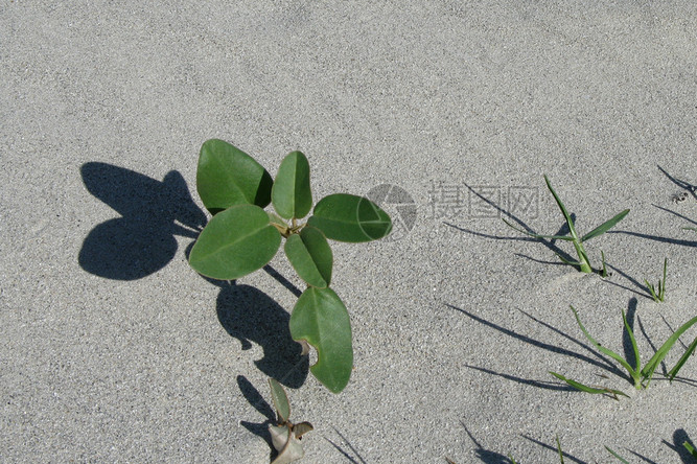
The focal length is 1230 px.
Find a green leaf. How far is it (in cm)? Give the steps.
Position in the image: (325, 334)
Edges: (310, 286), (341, 390)
Span in pixels = √((341 − 310)² + (390 − 286)²) = 109 px
Actual span ≈ 4.8 cm
Depth = focal length × actual span ÷ span in pixels = 1230 × 4.8 ÷ 109 = 54.2 cm
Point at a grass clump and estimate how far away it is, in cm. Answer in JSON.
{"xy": [637, 365], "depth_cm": 56.8}
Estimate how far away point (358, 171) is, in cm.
64.5
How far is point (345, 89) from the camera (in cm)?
67.9
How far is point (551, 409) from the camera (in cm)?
57.3
